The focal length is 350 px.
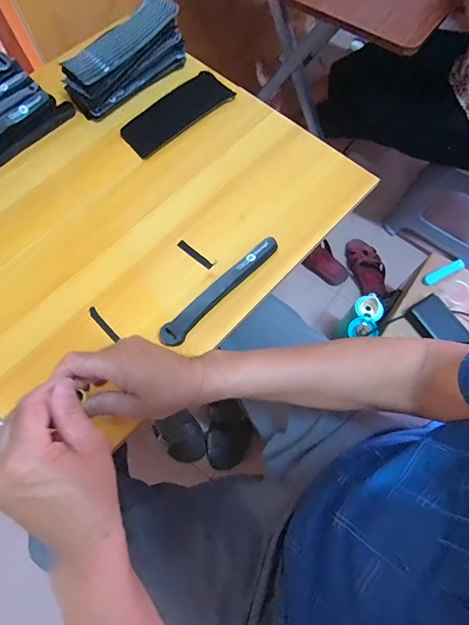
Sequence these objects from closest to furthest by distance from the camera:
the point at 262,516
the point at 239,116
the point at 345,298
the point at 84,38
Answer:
the point at 262,516 < the point at 239,116 < the point at 84,38 < the point at 345,298

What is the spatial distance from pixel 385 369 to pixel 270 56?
1.125 m

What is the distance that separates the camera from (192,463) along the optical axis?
0.859 meters

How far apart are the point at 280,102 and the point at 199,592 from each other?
3.614ft

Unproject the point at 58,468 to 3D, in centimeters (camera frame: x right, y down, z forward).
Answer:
(-12.3, 10.9, 24.8)

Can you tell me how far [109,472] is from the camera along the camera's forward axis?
0.279m

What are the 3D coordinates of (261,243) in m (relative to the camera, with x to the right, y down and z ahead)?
(0.037, -0.094, 0.484)

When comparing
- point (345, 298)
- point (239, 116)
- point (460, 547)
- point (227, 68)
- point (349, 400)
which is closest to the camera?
point (460, 547)

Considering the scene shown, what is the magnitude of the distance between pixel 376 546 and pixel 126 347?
0.887 feet

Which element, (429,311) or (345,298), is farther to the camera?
(345,298)

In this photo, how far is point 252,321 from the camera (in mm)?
530

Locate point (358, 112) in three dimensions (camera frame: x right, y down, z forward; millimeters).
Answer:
(305, -493, 874)

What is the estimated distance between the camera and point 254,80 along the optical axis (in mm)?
1170

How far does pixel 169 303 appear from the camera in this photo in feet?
1.622

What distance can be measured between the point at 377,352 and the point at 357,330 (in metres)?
0.431

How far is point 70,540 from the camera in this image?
0.801ft

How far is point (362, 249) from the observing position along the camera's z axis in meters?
1.026

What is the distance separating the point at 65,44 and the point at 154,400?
0.736 meters

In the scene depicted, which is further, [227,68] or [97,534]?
[227,68]

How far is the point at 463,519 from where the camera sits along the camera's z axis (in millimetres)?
255

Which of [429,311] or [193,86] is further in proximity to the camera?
[429,311]

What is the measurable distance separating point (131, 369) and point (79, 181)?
1.401 ft

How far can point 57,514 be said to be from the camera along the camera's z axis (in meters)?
0.243
